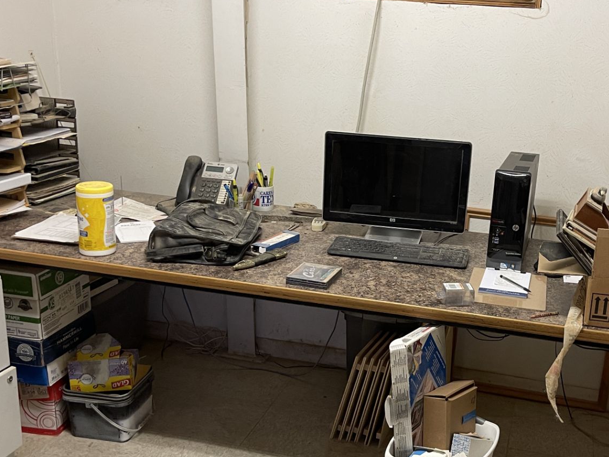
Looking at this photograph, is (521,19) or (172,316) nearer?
(521,19)

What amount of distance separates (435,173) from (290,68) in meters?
0.77

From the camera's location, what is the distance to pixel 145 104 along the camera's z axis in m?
3.19

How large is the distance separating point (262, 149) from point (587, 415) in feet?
5.64

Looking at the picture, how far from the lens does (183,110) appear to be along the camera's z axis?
3139mm

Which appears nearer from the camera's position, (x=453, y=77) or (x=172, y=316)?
(x=453, y=77)

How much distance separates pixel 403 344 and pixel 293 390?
1244mm

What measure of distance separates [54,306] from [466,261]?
4.70 ft

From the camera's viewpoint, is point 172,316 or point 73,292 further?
point 172,316

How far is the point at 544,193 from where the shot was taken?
108 inches

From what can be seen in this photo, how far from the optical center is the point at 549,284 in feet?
7.45

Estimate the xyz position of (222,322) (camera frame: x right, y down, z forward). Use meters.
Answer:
(-0.37, 0.44, 3.41)

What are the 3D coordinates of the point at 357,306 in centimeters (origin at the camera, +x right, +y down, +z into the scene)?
(16, 23, 215)

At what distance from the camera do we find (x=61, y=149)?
308cm

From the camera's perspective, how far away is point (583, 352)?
2.85 metres

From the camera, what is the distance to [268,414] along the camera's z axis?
2846 millimetres

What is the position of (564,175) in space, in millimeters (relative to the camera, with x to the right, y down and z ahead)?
(985, -203, 2695)

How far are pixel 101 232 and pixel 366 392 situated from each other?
1.07 metres

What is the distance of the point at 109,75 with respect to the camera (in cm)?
321

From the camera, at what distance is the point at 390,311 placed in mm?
2119

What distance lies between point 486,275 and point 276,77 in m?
1.22
